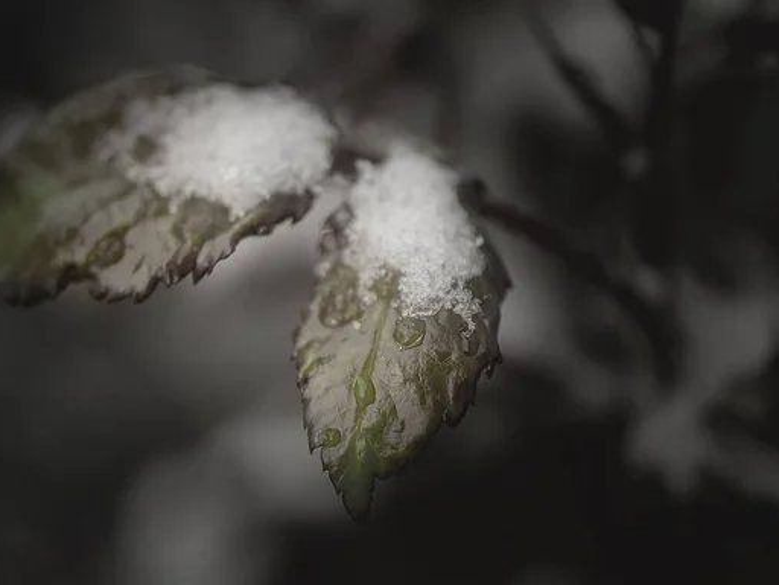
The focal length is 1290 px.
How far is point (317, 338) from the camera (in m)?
0.106
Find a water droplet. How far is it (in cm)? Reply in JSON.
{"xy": [340, 297], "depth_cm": 10.8}
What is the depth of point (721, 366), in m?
0.166
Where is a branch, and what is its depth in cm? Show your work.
Position in the image: (581, 270)
Endpoints: (467, 180), (674, 349)
Span in pixels = √((674 - 467)² + (349 - 180)²) = 267 px
Actual span ≈ 2.7 cm
Depth = focal length × actual span / span in pixels = 1290 × 2.7 / 267 = 13.0 cm
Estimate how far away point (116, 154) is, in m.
0.116
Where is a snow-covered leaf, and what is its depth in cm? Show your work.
Position in the image: (396, 322)
Endpoints: (353, 517), (429, 160)
Span in pixels = √((429 - 353)² + (517 - 160)²) = 365 px
Actual span ≈ 3.0 cm
Depth = focal length × actual span / span in pixels = 1290 × 3.0 / 365 = 10.6 cm
